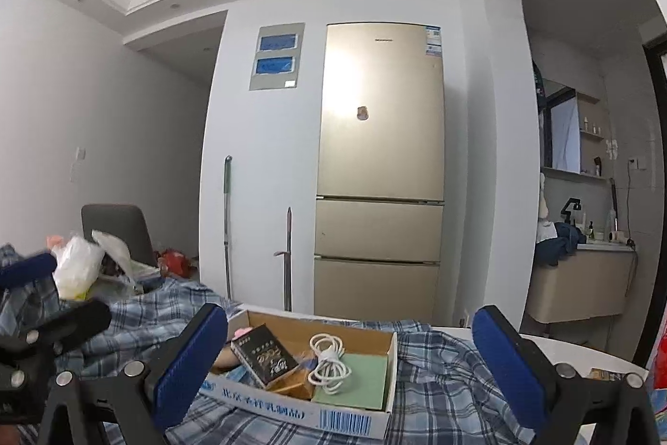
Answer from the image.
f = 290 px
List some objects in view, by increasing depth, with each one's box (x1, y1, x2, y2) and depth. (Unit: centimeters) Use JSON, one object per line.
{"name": "white cardboard box", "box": [199, 308, 397, 439], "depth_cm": 22.4}
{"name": "black box", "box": [230, 325, 299, 389], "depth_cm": 28.0}
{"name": "white coiled cable", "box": [308, 333, 352, 394], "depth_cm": 29.4}
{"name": "gray chair", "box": [81, 204, 157, 266], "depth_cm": 90.8}
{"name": "beige refrigerator", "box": [314, 23, 444, 322], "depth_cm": 116.0}

